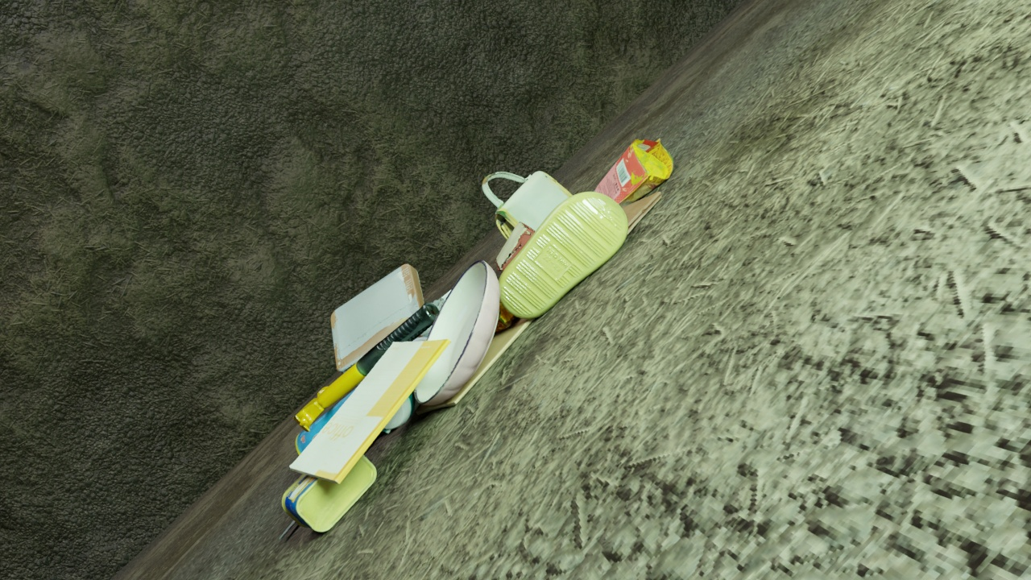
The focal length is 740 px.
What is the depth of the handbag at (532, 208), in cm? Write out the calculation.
Opposite edges: (484, 194), (571, 194)
True size parallel to the image plane ~ 16.6 cm
Size in pixels = 571 - 484 = 87 px
Distance = focal length * true size / size in pixels = 740 * 16.6 / 87 = 141.2 cm
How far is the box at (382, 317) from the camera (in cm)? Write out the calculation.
Opposite edges: (333, 347), (418, 274)
True size parallel to the image plane ~ 18.6 cm
Size in pixels = sqrt((418 - 333)**2 + (347 - 274)**2) = 112 px
Distance = focal length * true size / size in pixels = 740 * 18.6 / 112 = 122.9 cm
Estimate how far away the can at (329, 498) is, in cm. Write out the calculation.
Opposite edges: (297, 523), (364, 455)
True size parallel to the image plane ~ 11.3 cm
Size in pixels = sqrt((364 - 297)**2 + (523 - 455)**2) = 95 px
Distance = focal length * true size / size in pixels = 740 * 11.3 / 95 = 88.0 cm
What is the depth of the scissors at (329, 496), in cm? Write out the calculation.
Opposite edges: (296, 524), (364, 455)
True size parallel to the image plane ~ 13.7 cm
Size in pixels = sqrt((364 - 296)**2 + (524 - 455)**2) = 97 px
Distance = focal length * true size / size in pixels = 740 * 13.7 / 97 = 104.5 cm
